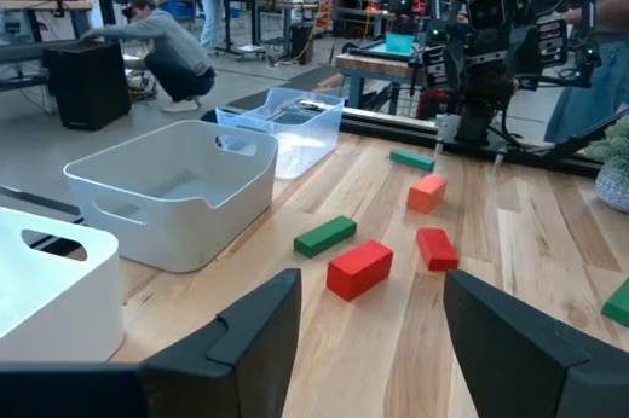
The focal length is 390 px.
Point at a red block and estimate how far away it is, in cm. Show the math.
Position in the image: (361, 266)
Endpoints: (329, 288), (389, 249)
Apparent size = √((389 − 329)² + (288 − 249)²) = 72 px
True size ≈ 6.9 cm
Depth = focal length × true size ÷ apparent size = 390 × 6.9 ÷ 72 = 37.4 cm
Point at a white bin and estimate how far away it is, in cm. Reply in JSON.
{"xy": [154, 210], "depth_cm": 32.1}
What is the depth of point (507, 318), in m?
0.077
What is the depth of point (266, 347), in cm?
7.0
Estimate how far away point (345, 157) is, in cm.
65.5
